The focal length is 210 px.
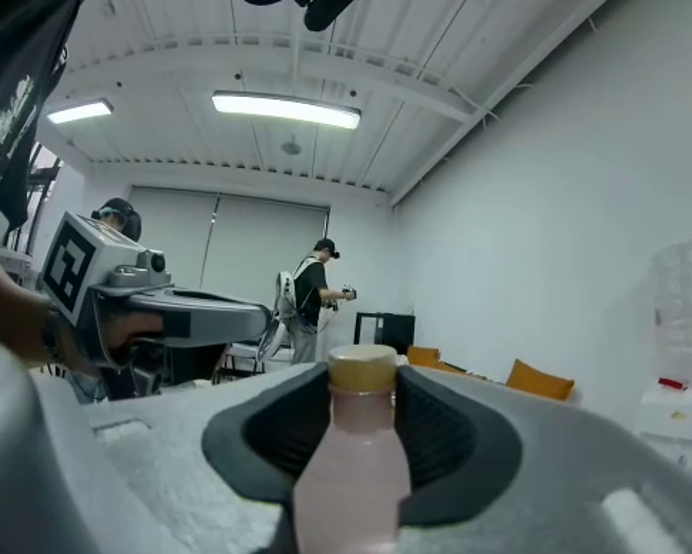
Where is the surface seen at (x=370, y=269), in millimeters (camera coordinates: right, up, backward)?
(401, 113, -3437)

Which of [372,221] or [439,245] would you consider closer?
[439,245]

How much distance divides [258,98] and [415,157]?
6.638 ft

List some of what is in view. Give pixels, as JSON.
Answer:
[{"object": "bottle", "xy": [350, 472]}]

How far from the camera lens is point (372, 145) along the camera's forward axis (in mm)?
2403

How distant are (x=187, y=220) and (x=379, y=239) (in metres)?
3.329

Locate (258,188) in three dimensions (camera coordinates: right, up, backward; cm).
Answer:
(-142.7, 140.8, -317.0)

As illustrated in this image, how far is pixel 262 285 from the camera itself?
333.6 cm

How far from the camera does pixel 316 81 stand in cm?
152.0

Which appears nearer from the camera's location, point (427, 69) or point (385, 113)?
point (427, 69)

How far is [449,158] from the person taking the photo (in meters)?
2.145

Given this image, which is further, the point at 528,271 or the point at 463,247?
the point at 463,247

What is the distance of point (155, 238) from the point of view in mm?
2999

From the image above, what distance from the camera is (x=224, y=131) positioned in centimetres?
219.7

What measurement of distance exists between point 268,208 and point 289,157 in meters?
1.009

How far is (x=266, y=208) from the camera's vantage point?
3.435m

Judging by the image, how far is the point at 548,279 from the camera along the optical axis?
1.028 meters

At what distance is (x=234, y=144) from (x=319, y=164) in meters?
1.252
